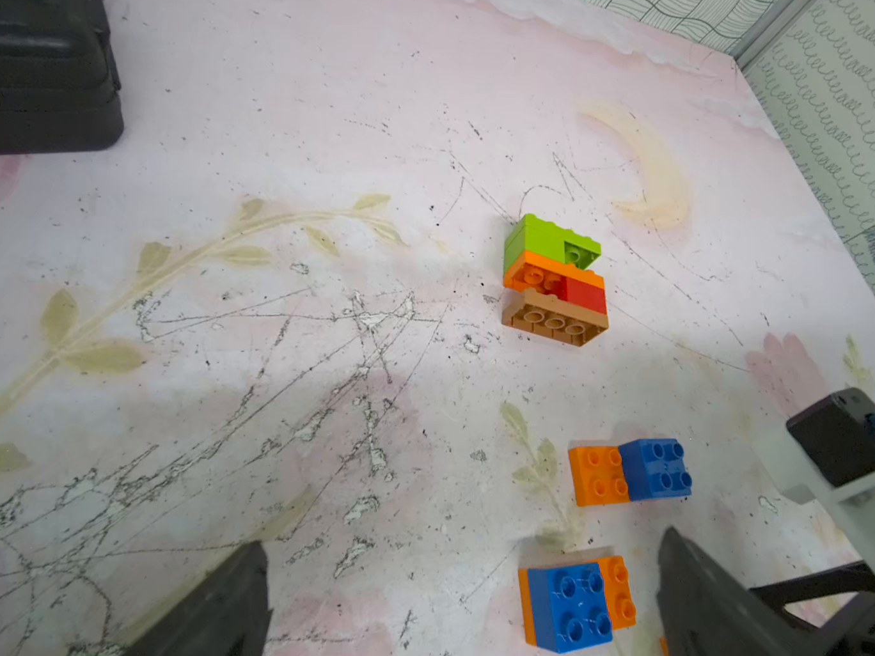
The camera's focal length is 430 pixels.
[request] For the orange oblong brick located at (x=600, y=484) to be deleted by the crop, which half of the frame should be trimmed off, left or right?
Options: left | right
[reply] right
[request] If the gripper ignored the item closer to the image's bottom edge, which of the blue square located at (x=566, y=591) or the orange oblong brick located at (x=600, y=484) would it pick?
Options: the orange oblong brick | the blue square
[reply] the orange oblong brick
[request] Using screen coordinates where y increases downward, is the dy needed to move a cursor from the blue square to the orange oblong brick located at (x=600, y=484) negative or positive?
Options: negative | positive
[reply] negative
